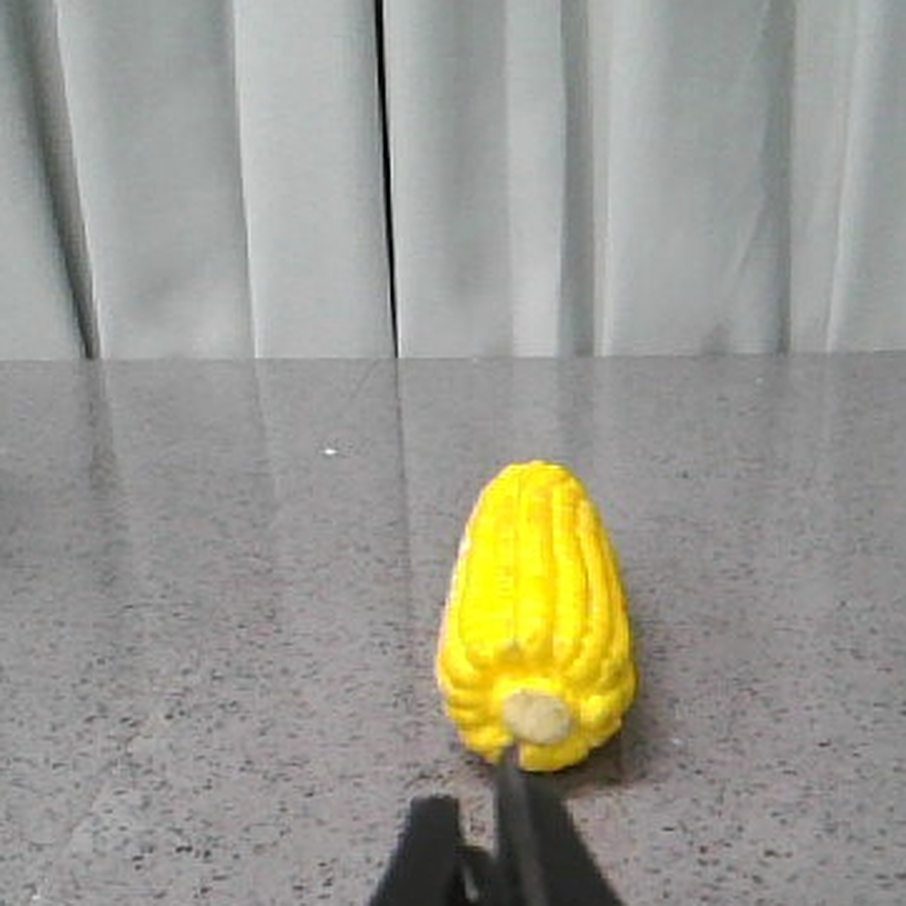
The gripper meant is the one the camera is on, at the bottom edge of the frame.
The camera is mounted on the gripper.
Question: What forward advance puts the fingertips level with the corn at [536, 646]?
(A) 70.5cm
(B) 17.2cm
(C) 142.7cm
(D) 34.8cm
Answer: B

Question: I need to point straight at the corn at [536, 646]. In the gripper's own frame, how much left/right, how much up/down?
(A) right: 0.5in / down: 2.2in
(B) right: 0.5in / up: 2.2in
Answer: A

